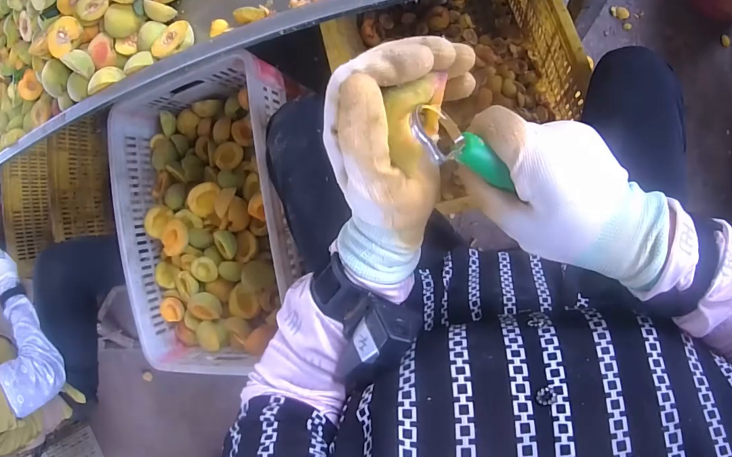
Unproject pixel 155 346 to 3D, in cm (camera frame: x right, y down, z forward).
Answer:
(-42.7, 24.1, 74.0)

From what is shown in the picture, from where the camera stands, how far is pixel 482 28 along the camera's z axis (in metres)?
0.765

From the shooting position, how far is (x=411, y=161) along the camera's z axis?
0.216 metres

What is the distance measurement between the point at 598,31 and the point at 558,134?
0.738 meters

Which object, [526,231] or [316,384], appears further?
[316,384]

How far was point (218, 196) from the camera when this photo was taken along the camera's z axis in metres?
0.705

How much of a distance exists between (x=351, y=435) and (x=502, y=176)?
0.176 m

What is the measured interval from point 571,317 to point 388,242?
0.136m

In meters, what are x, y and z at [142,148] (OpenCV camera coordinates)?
(-0.481, -0.169, 0.787)

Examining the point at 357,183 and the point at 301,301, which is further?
the point at 301,301

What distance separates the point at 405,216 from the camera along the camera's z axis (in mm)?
244

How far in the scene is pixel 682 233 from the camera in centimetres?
18.9

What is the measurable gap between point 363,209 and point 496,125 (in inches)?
3.46

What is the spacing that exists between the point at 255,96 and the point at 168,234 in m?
0.315

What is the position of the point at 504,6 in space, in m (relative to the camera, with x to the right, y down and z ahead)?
(0.294, -0.473, 0.760)

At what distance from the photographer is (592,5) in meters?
0.473

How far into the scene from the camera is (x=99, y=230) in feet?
3.280

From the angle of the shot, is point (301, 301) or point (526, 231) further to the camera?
point (301, 301)

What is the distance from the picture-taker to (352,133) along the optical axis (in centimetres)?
20.3

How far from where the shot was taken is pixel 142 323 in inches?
28.58

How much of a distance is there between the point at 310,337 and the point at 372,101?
0.172 m
